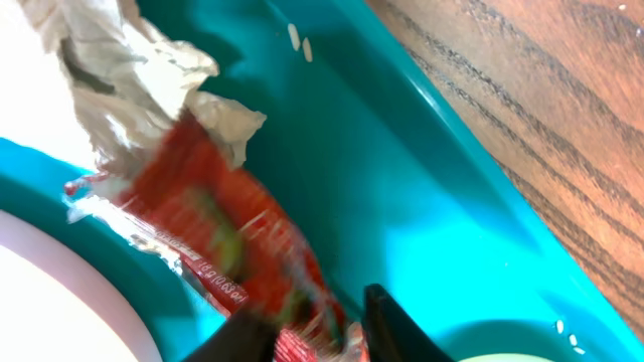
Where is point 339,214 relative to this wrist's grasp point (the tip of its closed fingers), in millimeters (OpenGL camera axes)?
(7, 22, -19)

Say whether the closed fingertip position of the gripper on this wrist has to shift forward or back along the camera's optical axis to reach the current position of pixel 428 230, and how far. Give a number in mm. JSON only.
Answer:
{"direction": "forward", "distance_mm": 22}

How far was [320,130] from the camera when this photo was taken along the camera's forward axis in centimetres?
10.3

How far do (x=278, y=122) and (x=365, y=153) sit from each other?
0.097 ft

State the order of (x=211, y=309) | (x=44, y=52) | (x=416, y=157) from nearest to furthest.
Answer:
(x=44, y=52) < (x=416, y=157) < (x=211, y=309)

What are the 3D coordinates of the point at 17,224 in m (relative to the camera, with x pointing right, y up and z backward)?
(-0.098, -0.014, -0.104)

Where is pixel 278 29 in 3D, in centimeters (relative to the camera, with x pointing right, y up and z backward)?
(-1.3, 4.3, -9.2)

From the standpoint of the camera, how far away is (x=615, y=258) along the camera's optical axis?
0.416ft

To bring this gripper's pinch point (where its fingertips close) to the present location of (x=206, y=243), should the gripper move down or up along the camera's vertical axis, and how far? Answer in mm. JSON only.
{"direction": "up", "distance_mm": 20}

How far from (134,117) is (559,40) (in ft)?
0.390

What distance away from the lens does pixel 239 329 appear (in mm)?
65

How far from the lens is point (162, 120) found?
0.236ft

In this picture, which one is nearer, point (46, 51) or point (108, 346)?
point (46, 51)

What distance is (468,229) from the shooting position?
11.7 cm

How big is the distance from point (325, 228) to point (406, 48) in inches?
2.53

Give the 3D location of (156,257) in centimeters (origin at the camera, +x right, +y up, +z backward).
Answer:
(-6.1, -2.8, -12.0)

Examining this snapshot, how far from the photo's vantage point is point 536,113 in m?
0.105

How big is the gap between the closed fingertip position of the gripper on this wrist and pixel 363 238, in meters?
0.031

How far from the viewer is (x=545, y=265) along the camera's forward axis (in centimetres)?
11.6

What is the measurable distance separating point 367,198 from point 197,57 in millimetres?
68

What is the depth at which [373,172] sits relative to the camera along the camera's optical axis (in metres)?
0.109

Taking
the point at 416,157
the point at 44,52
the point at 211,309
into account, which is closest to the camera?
the point at 44,52

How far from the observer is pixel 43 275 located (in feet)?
0.318

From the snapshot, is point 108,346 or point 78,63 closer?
point 78,63

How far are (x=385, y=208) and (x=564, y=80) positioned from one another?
6.9cm

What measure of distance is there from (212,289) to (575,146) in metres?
0.122

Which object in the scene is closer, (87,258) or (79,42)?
(79,42)
